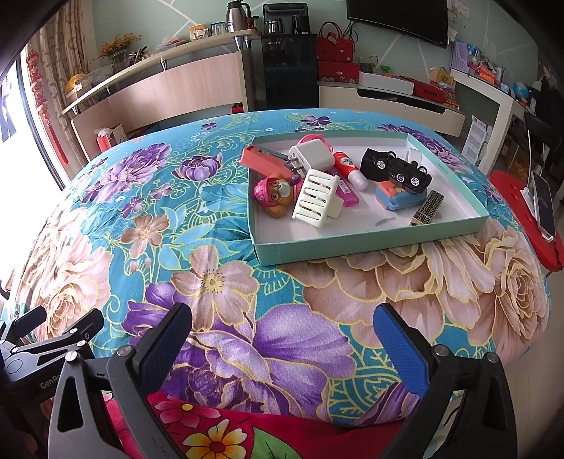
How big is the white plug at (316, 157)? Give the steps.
Physical size ≈ 5.0 cm
Opposite edges: (297, 143), (331, 168)
Size in pixels = sqrt((331 - 297)^2 + (168 - 143)^2) = 42 px
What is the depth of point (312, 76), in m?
1.011
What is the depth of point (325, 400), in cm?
12.1
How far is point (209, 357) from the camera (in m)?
0.145
